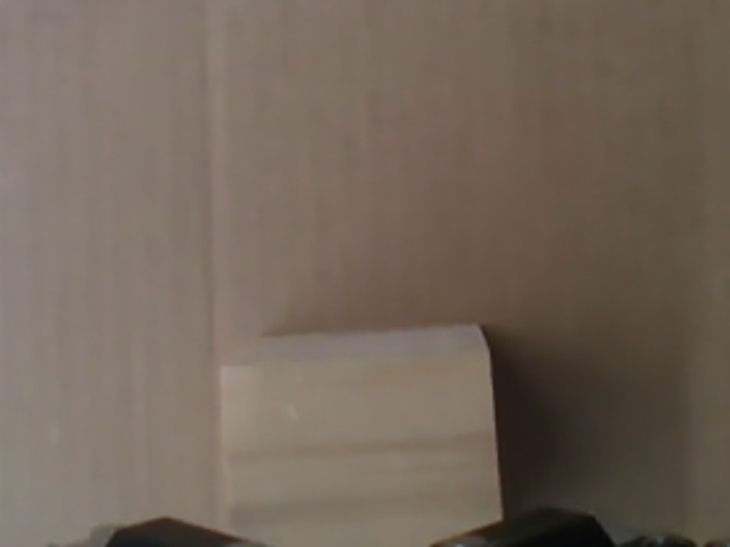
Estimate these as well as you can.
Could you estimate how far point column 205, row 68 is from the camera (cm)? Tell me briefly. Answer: Along the camera's viewing axis, point column 205, row 68 is 31.7 cm out.
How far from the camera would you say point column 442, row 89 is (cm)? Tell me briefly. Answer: The distance between the lens and point column 442, row 89 is 31.2 cm.
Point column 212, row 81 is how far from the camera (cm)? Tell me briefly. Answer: From the viewpoint of this photo, point column 212, row 81 is 31.7 cm away.
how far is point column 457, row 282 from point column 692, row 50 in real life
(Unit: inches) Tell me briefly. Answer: Going straight from point column 692, row 50 to point column 457, row 282 covers 3.5 in.
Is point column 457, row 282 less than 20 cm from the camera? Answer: no
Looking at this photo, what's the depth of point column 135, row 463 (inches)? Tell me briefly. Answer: Along the camera's viewing axis, point column 135, row 463 is 12.7 in out.
